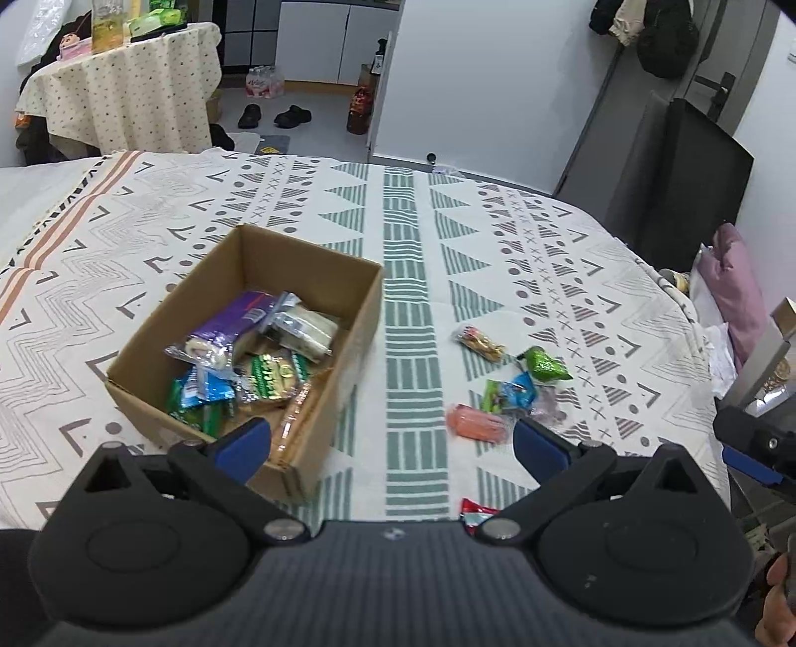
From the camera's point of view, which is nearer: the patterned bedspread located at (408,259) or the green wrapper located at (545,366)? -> It looks like the green wrapper is nearer.
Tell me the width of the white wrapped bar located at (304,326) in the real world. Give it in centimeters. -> About 4.1 cm across.
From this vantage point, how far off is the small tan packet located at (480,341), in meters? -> It's about 0.401 m away.
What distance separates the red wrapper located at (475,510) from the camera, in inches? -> About 11.2 in.
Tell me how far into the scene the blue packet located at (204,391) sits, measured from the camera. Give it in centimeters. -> Looks like 26.6 cm.
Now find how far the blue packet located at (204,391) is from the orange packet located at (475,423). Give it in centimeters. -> I'd say 23.6 cm.
